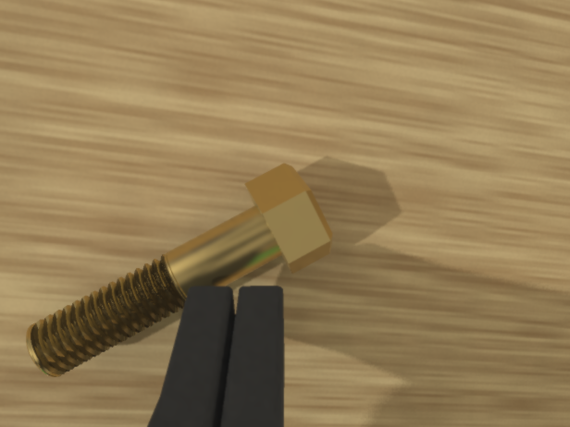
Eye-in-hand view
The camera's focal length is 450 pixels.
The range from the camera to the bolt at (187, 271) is 86 mm.
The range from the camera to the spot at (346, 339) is 110 mm.
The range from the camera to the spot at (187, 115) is 97 mm.
